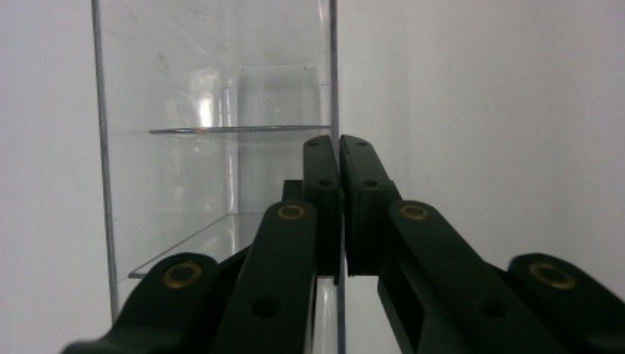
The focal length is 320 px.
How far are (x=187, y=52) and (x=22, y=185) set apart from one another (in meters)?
0.14

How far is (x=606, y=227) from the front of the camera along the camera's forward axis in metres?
0.19

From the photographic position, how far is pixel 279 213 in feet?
0.25

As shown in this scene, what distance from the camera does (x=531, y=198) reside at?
18.8 centimetres

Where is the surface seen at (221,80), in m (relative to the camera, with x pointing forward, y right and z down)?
(0.199, -0.057, -0.060)

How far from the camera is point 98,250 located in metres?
0.20

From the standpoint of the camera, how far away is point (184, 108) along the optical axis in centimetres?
20.1

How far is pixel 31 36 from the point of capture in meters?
0.20

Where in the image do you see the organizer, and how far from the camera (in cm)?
[214,148], 20.0 cm

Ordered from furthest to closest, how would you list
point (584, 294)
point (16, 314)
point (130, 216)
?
point (16, 314), point (130, 216), point (584, 294)

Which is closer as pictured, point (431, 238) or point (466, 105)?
point (431, 238)

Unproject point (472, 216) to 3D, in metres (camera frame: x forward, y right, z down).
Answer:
(0.191, 0.096, 0.023)

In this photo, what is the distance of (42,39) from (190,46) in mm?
94

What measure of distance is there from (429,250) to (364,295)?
0.14 m

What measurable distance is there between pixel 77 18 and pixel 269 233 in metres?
0.22

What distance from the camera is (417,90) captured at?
0.19m

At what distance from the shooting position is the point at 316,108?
0.20 m

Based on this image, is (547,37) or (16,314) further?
(16,314)
